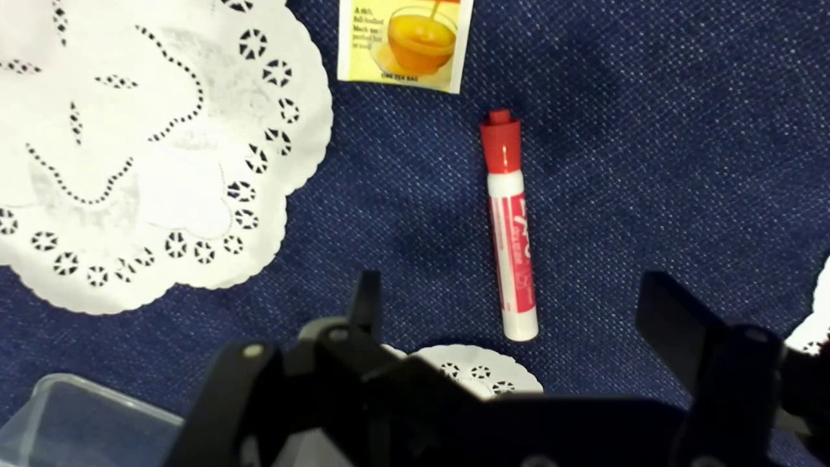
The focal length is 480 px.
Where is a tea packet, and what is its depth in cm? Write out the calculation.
Location: (402, 46)
Edge pixels: (338, 42), (466, 46)
Size in pixels = √((466 − 338)² + (46 − 42)²) = 128 px
True size ≈ 5.6 cm
Distance from the camera = focal length × true size ÷ size in pixels = 480 × 5.6 ÷ 128 = 21.0 cm
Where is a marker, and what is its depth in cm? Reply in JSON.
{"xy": [502, 127], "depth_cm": 21.0}
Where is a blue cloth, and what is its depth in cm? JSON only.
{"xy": [666, 91], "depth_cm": 21.7}
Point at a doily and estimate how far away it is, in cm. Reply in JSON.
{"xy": [165, 96], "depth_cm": 22.1}
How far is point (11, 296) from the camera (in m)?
0.27
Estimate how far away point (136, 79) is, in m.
0.22
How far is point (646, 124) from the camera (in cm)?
22.2
